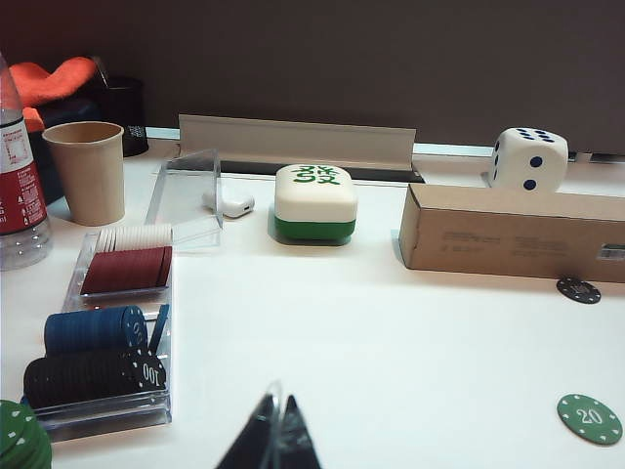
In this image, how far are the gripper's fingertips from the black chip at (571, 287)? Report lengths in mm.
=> Estimated at 416 mm.
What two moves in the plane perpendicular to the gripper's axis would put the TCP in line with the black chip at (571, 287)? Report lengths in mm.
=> It's 247 mm to the right and 172 mm down in the gripper's frame.
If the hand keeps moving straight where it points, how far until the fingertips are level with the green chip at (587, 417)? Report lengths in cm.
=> It's 13.5 cm.
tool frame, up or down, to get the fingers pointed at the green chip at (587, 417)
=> Shift down.
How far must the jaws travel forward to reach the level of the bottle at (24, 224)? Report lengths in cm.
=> Close to 27.5 cm.
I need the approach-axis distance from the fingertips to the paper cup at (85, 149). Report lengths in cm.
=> Approx. 34.8 cm.
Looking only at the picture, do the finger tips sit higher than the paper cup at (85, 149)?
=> No.
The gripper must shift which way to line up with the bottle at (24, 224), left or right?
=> The bottle at (24, 224)? left.
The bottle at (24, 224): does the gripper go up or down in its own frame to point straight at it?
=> For pointing at the bottle at (24, 224), the required vertical shift in gripper coordinates is down.
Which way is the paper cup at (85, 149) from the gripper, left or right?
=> Should be left.
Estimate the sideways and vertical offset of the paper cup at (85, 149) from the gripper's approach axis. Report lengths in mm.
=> Aligning the claw with the paper cup at (85, 149) in the gripper frame takes 220 mm to the left and 55 mm down.
